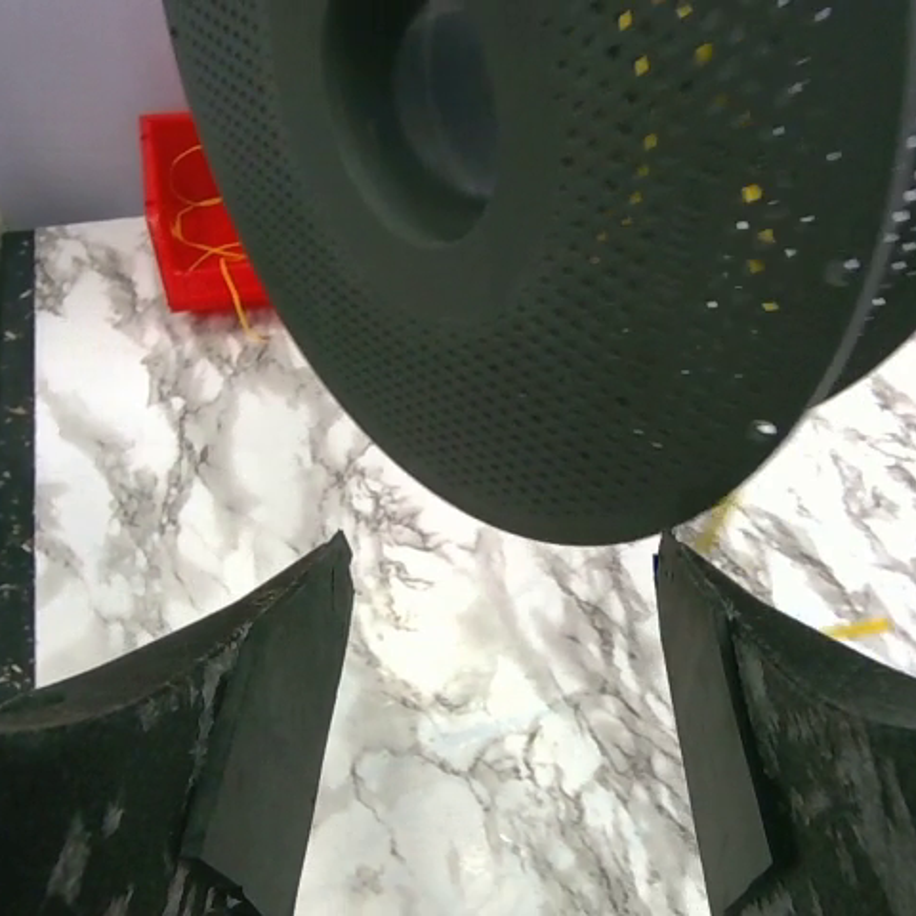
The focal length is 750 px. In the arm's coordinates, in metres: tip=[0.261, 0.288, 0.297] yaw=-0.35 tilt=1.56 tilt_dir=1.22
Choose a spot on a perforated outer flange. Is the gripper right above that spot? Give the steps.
Perforated outer flange: pixel (586, 367)
Spot straight below the gripper: (436, 868)
Gap right in the picture ≈ 0.011 m
Gap up in the picture ≈ 0.024 m
Picture right, in the arm's axes = (cos(yaw), sin(yaw)) = (cos(-0.35), sin(-0.35)) = (0.939, -0.343)
Picture up, in the arm's axes = (-sin(yaw), cos(yaw)) = (0.343, 0.939)
Move = gap right · picture right + gap up · picture up = 0.011 · (0.939, -0.343) + 0.024 · (0.343, 0.939) = (0.019, 0.019) m
Goal = tip + move = (0.261, 0.288) + (0.019, 0.019) = (0.280, 0.307) m
Length of the move = √(0.019² + 0.019²) = 0.027 m
Lined up (within 0.02 m)? 0.027 ≥ 0.02, so no
